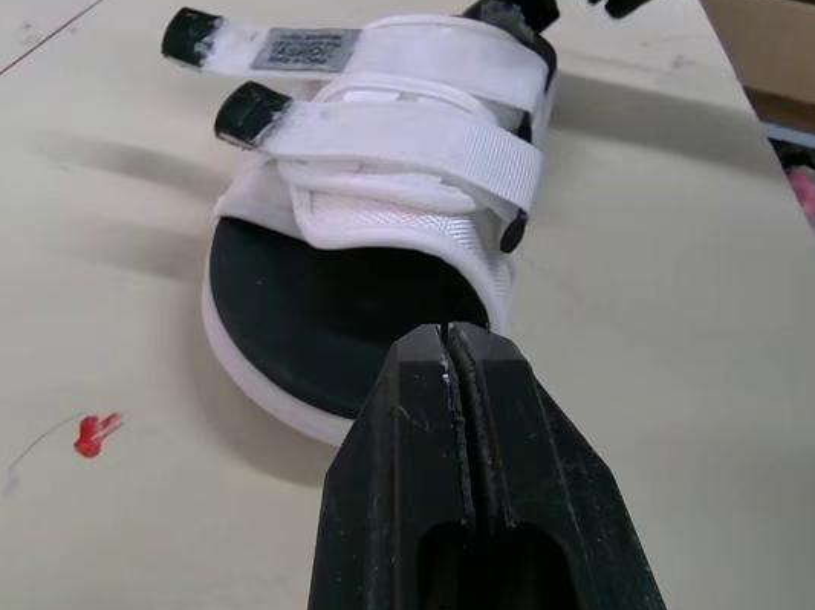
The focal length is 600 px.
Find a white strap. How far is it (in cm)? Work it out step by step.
Pixel: (405, 136)
Edges: (284, 117), (539, 171)
Apparent size = √((539 − 284)² + (171 − 117)²) = 261 px
Actual size ≈ 8.5 cm
Distance = focal length × actual size ÷ apparent size = 600 × 8.5 ÷ 261 = 19.5 cm
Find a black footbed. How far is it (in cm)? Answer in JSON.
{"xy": [314, 317], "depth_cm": 18.5}
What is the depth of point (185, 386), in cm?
18.4
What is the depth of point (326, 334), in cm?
18.1
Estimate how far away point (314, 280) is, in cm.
19.5
